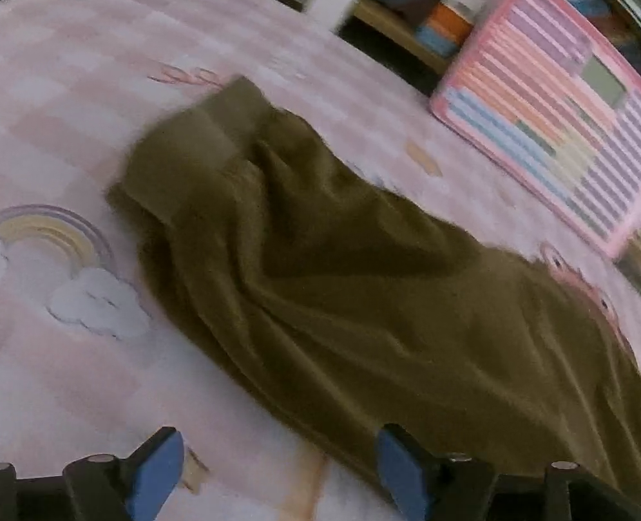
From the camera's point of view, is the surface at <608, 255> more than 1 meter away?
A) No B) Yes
A
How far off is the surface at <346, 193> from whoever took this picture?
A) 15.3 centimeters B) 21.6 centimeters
B
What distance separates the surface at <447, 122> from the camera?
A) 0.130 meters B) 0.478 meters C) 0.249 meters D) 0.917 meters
B
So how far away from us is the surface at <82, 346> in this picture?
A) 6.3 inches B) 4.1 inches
A
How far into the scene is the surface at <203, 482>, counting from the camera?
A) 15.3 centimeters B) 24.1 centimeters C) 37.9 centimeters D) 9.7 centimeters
A
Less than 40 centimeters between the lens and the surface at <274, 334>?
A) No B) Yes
B
